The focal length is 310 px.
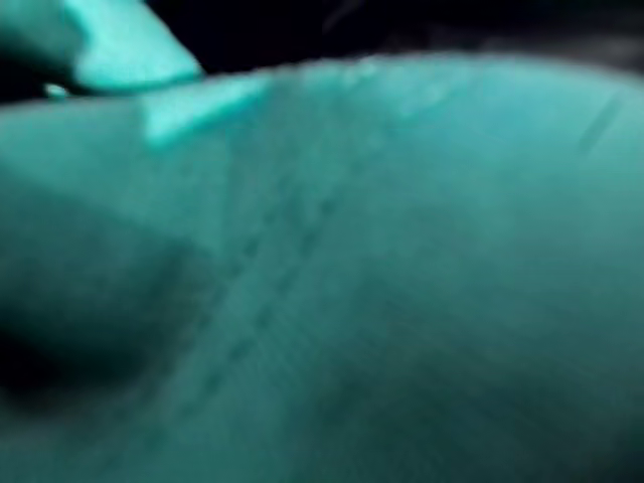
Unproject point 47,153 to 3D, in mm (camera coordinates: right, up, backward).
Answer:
(-51, 19, -57)

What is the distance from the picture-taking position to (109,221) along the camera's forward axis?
0.056m

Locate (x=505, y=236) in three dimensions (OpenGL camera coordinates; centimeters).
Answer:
(2.4, 0.3, -4.3)

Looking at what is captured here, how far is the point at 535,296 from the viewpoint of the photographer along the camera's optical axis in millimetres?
42

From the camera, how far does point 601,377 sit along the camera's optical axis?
44 mm

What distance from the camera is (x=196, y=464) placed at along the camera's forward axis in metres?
0.047

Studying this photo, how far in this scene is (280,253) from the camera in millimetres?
53

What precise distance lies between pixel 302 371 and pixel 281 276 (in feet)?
0.050

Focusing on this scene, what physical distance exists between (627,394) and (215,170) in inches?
3.40

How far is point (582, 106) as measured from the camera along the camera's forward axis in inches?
1.74

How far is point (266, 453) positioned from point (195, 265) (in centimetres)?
3.3

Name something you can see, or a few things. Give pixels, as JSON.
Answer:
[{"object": "cloth", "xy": [382, 252]}]

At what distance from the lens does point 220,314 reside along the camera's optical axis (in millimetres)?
54

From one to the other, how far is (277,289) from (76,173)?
0.043 metres

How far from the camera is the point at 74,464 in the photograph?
4.8 centimetres
